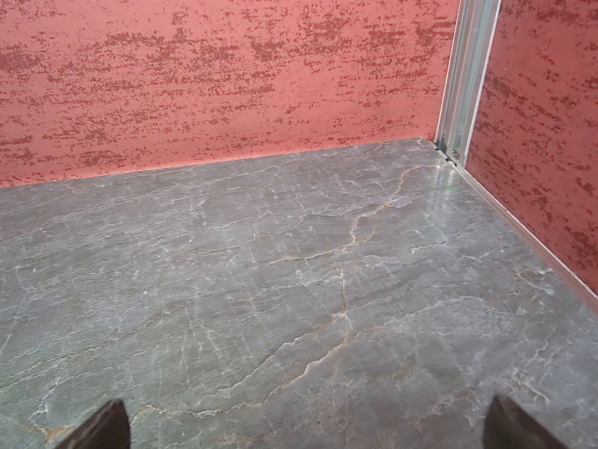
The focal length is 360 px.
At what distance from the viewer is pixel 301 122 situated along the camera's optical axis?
0.471m

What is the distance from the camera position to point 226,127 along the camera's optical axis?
1.505ft

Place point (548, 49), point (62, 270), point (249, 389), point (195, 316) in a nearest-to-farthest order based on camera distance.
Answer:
point (249, 389) → point (195, 316) → point (62, 270) → point (548, 49)

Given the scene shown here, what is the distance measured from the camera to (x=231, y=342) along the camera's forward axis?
0.252 meters

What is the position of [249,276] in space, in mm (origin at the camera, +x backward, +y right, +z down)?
(-299, -41, 39)

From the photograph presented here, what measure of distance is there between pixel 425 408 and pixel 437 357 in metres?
0.035

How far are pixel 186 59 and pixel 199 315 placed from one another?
0.912 ft

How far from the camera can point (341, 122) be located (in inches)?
18.94

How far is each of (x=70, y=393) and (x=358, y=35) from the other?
41.9 centimetres

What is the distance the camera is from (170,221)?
36.2 centimetres

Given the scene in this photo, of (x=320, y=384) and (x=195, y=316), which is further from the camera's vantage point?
(x=195, y=316)

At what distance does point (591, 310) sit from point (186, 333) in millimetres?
285

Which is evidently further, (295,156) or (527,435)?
(295,156)

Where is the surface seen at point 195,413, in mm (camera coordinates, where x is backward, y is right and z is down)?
(-217, -61, 103)

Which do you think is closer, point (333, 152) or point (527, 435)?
point (527, 435)

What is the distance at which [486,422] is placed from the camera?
9.5 centimetres

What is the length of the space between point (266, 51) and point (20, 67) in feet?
0.863

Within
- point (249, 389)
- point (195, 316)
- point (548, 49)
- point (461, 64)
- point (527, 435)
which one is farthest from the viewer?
point (461, 64)

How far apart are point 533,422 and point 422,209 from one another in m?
0.289

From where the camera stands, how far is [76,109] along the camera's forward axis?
1.368 ft

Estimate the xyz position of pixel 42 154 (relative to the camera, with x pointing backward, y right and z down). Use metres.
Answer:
(-0.443, -0.314, -0.081)

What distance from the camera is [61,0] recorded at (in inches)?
14.02

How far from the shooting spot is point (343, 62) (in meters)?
0.437
